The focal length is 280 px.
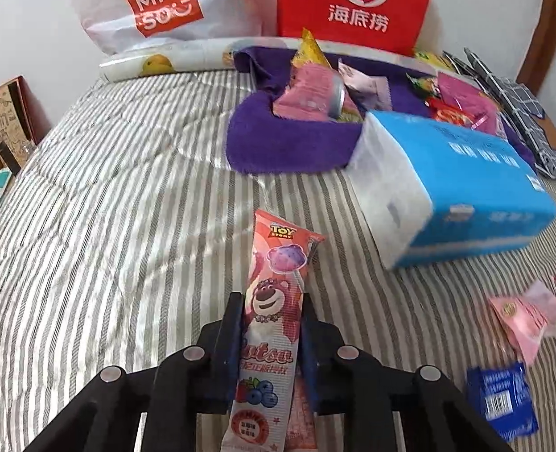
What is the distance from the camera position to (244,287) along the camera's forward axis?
0.134 metres

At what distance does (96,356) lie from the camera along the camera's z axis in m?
0.099

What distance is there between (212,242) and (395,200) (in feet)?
0.334

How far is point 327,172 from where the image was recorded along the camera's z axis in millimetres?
195

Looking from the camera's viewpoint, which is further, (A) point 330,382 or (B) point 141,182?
(B) point 141,182

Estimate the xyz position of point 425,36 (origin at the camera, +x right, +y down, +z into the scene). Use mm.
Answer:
(316, -400, 414)

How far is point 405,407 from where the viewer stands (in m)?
0.060

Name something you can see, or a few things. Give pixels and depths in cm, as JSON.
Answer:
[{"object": "long pink packet", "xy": [272, 323], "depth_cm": 9.9}]

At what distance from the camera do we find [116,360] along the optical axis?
100 millimetres

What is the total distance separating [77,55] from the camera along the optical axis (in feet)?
1.182

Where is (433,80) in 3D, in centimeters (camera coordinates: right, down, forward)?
(20.5, -19.0, 28.0)

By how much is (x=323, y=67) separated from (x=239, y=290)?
0.583 feet

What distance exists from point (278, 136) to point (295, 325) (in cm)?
12.0

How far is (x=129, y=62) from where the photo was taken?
27.3cm

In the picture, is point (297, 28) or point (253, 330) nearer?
point (253, 330)

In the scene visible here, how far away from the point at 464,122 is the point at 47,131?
0.822 metres

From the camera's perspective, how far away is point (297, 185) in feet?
0.604

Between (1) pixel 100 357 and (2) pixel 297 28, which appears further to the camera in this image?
(2) pixel 297 28
